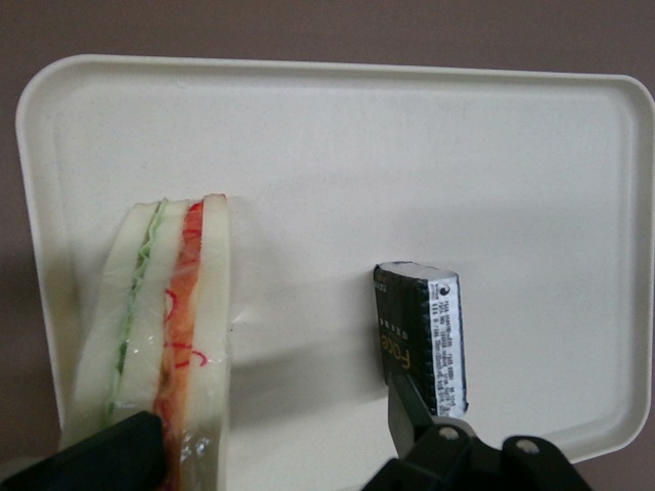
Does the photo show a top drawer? no
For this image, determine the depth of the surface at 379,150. approx. 230 millimeters
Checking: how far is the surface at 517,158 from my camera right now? approx. 257 millimeters
